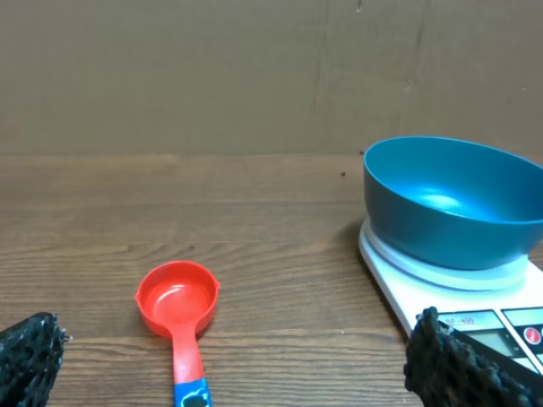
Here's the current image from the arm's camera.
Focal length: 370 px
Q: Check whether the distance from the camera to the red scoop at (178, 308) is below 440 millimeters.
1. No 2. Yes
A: 2
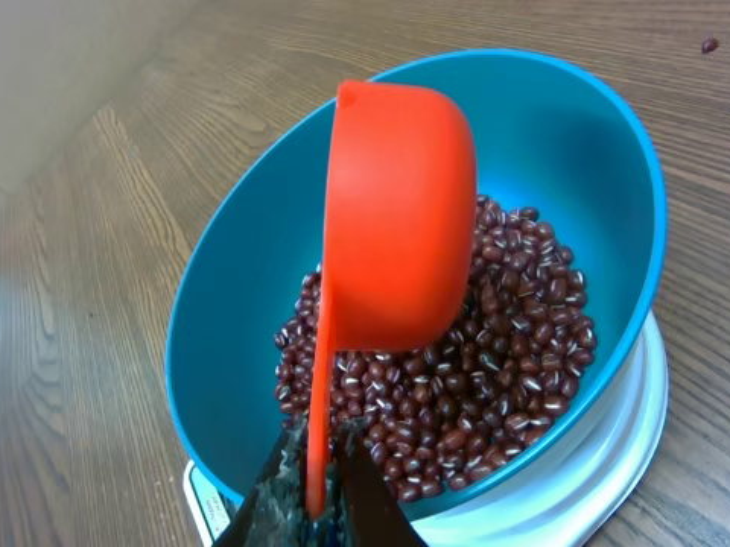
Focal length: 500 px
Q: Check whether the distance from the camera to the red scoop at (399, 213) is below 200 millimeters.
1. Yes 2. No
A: 1
